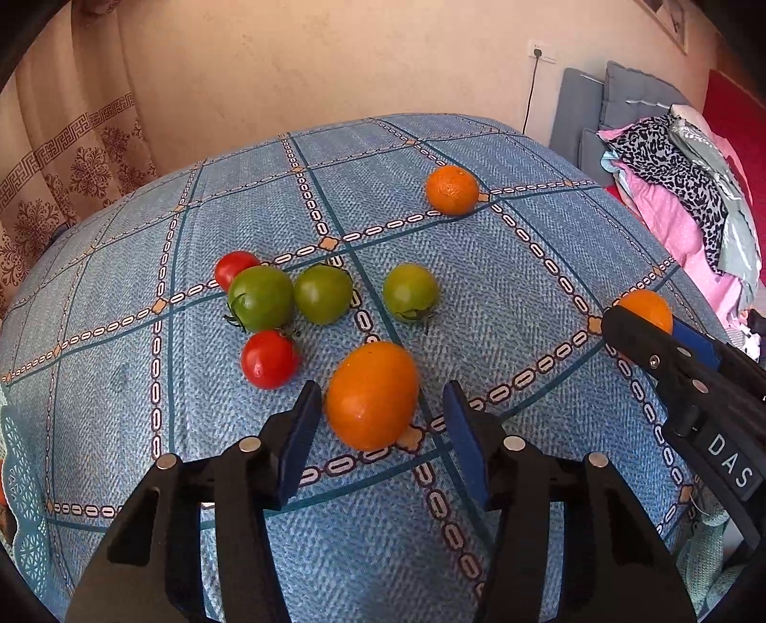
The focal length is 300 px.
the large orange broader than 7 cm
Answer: No
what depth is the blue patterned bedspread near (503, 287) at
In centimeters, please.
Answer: Around 16.0 cm
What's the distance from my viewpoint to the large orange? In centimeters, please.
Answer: Around 9.9 cm
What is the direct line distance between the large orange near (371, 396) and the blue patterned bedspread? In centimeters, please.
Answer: Around 10.6 cm
